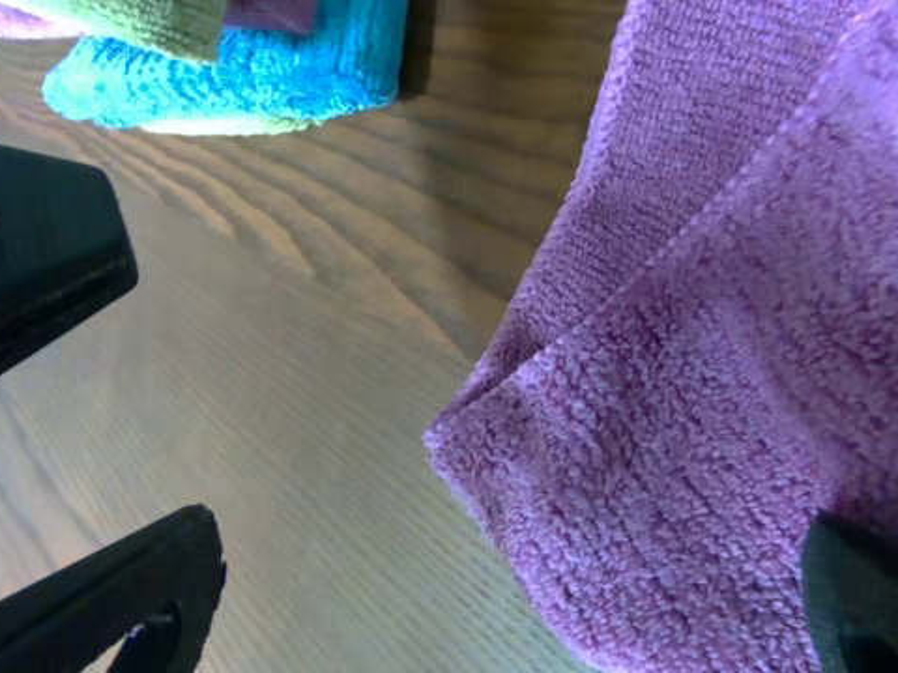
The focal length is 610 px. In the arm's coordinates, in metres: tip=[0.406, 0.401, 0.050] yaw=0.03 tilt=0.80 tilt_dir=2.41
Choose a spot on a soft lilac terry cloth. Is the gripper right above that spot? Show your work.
Soft lilac terry cloth: pixel (799, 344)
Spot straight below the gripper: (581, 528)
Gap right in the image ≈ 0.037 m
Gap up in the image ≈ 0.033 m
Image right, in the arm's axes = (cos(yaw), sin(yaw)) = (cos(0.03), sin(0.03)) = (1.000, 0.030)
Image up, in the arm's axes = (-sin(yaw), cos(yaw)) = (-0.030, 1.000)
Move = gap right × image right + gap up × image up = 0.037 × (1.000, 0.030) + 0.033 × (-0.030, 1.000) = (0.036, 0.034) m
Goal = tip + move = (0.406, 0.401) + (0.036, 0.034) = (0.442, 0.435) m
Distance to move = √(0.036² + 0.034²) = 0.050 m
Lined up (within 0.02 m)? 0.050 ≥ 0.02, so no
